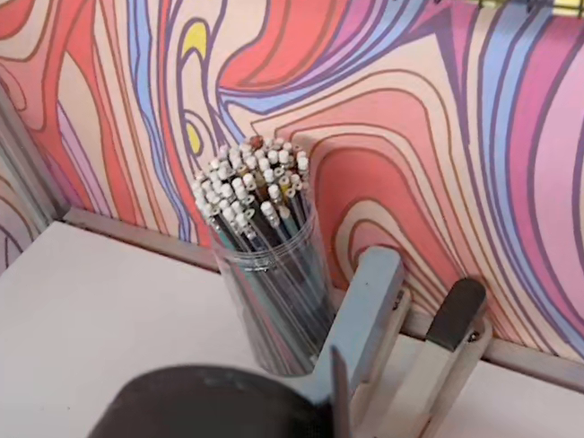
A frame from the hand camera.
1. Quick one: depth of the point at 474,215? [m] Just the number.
0.475
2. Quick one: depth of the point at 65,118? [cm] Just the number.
66.1
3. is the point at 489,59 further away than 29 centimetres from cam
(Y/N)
Y
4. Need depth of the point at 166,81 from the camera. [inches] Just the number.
21.7
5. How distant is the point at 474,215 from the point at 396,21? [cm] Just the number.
15.9
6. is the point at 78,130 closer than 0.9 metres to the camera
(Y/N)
Y
